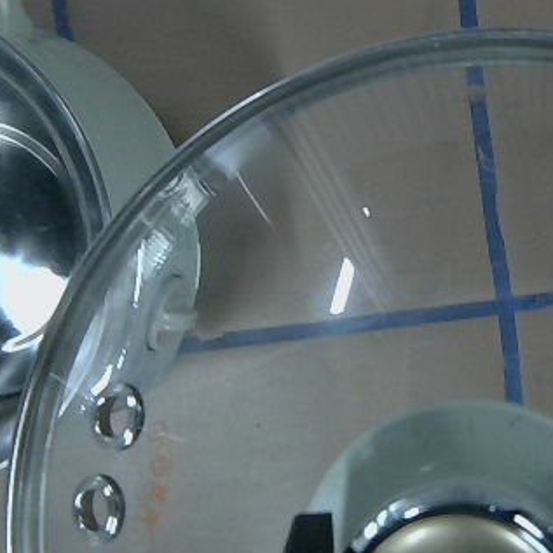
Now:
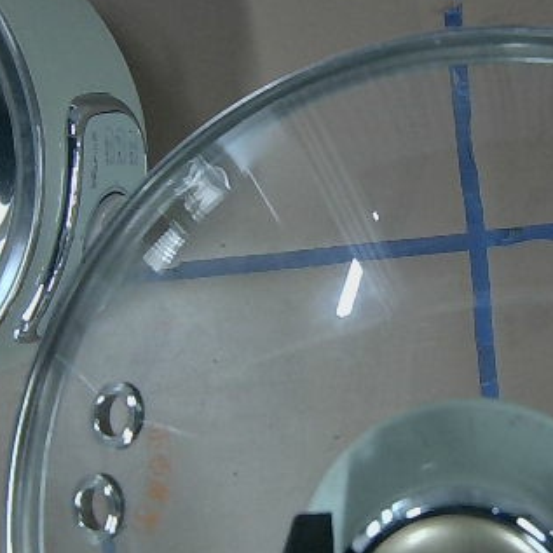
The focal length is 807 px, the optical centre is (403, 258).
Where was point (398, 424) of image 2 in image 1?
moved
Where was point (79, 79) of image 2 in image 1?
[140, 173]
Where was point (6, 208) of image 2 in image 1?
[65, 289]
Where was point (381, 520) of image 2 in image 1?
moved
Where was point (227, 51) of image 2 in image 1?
hidden
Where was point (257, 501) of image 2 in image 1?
out of view
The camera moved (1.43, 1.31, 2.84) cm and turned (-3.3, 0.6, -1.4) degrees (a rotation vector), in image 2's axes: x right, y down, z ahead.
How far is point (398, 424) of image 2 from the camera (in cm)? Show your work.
Same point in image 1: it moved, so can't triangulate
Depth by eye ≈ 16.4 cm
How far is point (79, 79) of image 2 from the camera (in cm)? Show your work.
Same point in image 1: (140, 173)
Lens distortion: small
Corrected for the turn = (140, 173) rotated by (3.3, -0.6, 1.4) degrees = (131, 119)
Disparity in x = 131 − 79 = 52 px
Pixels from centre = 131 − 403 = -272 px
Depth = (focal length × move right − pixels from centre × move ahead) ÷ disparity = (807 × 1.43 − (-272) × 2.84) ÷ 52 = (1154.01 − (-772.48)) ÷ 52 = 1926.49 ÷ 52 = 37.0 cm
